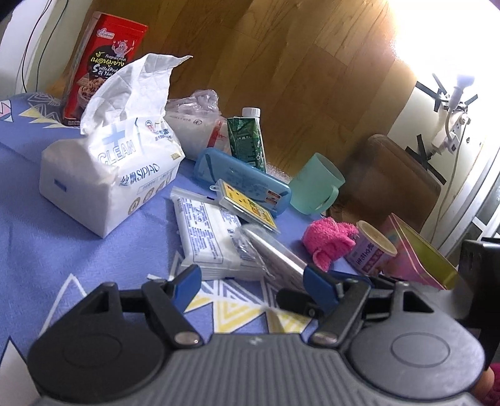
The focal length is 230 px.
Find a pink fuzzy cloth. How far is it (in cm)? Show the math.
Location: (331, 244)
Endpoints: (314, 220), (344, 256)
Apparent size = √((344 − 314)² + (256 − 220)²) = 47 px
Physical size ≈ 6.1 cm
Depth = focal length × physical size ÷ apparent size = 230 × 6.1 ÷ 47 = 29.9 cm
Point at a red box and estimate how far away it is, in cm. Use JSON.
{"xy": [103, 66], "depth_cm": 24.1}
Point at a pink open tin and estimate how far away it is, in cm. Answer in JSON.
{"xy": [416, 262], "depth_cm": 27.8}
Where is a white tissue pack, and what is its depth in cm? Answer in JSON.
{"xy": [106, 175], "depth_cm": 13.1}
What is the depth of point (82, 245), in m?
0.134
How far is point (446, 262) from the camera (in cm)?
48.5
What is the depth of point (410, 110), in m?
0.443
